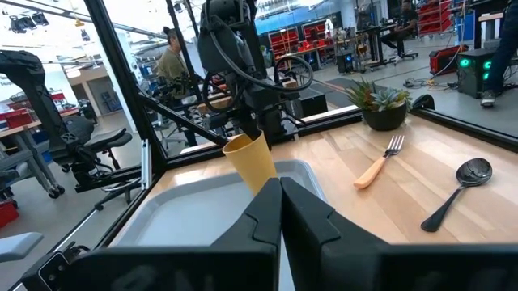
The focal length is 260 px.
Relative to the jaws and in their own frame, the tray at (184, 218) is 16 cm to the left, 26 cm down and 33 cm forward.
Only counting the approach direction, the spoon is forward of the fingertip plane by 25 cm.
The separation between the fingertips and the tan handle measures 39 cm.
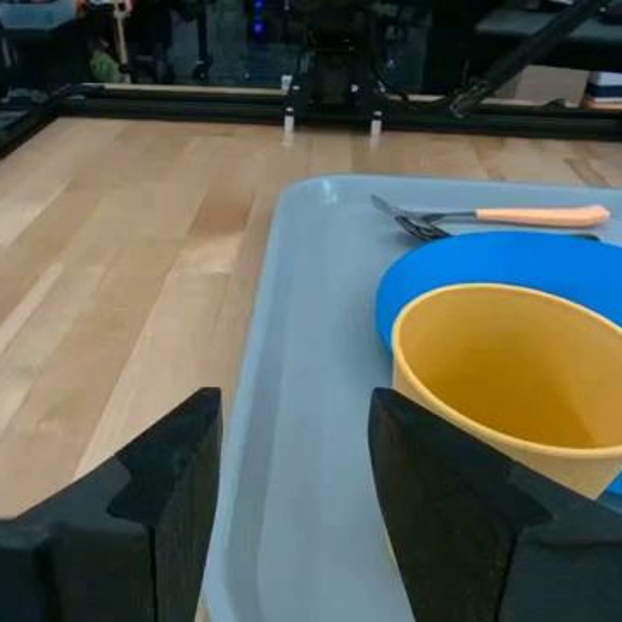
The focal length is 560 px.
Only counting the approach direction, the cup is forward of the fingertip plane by 9 cm.
